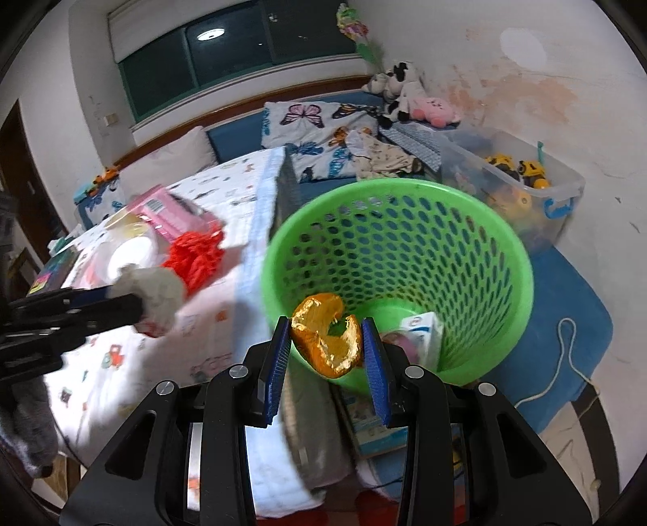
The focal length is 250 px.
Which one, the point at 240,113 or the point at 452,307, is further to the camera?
the point at 240,113

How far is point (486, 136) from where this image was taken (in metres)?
0.71

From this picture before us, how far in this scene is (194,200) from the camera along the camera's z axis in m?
0.45

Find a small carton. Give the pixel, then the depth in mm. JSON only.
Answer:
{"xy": [420, 332], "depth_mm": 351}

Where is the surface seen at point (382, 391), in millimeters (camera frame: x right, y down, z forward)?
(19, 44, 74)

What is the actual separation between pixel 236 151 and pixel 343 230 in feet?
3.77

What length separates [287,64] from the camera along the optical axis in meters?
1.50

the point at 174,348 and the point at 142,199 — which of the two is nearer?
the point at 174,348

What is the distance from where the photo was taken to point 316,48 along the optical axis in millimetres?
1500

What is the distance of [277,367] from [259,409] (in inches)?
0.84

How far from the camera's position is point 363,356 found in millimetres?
105

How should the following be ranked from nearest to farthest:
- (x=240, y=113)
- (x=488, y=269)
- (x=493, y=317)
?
1. (x=493, y=317)
2. (x=488, y=269)
3. (x=240, y=113)

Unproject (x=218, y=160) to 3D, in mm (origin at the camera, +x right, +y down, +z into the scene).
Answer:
(-597, -561, 1222)

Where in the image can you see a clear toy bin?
(519, 187)

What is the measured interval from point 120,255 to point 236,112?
1.47 m

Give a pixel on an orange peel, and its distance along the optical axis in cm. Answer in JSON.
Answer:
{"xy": [328, 344], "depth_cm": 10.6}

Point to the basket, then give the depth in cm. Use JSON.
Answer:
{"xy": [399, 274], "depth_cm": 40.8}

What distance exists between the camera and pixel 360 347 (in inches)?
4.22

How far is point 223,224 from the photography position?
33.9cm

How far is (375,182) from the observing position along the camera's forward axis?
0.32 m

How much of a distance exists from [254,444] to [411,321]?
1.037 ft
